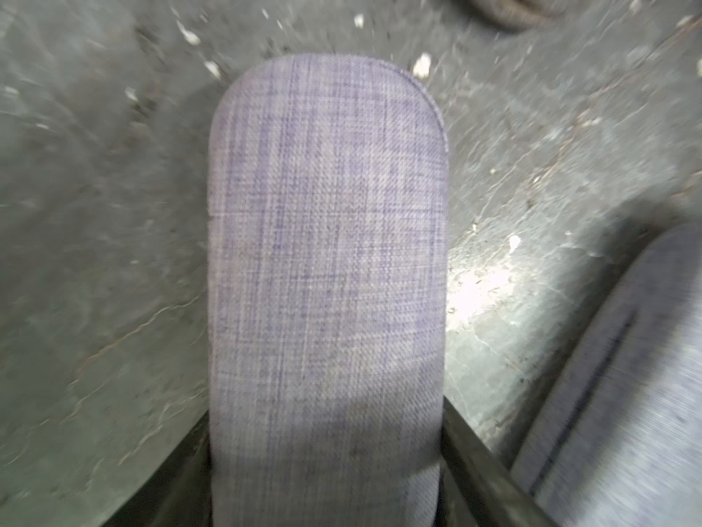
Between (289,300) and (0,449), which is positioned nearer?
(289,300)

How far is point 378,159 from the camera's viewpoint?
70 millimetres

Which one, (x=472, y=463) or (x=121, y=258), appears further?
(x=121, y=258)

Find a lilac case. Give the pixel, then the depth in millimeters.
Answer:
[326, 255], 68 millimeters

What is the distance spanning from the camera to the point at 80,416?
4.25 inches

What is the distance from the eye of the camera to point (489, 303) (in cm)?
12.3

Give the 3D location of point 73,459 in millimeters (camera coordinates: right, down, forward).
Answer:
(-109, 72, 109)

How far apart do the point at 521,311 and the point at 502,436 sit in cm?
5.0

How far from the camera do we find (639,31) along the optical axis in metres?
0.118

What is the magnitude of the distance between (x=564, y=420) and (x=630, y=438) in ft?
0.059

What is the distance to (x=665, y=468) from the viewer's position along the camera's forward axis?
9.7cm

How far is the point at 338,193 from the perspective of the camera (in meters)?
0.068

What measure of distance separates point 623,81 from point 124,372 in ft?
0.718

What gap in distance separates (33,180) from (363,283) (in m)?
0.125

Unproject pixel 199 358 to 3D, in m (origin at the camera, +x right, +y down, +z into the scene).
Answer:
(-0.059, 0.034, 0.111)

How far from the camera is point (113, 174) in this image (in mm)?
100

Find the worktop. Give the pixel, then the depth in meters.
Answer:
[45, 229], 0.099 meters

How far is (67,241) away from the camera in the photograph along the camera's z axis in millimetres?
100
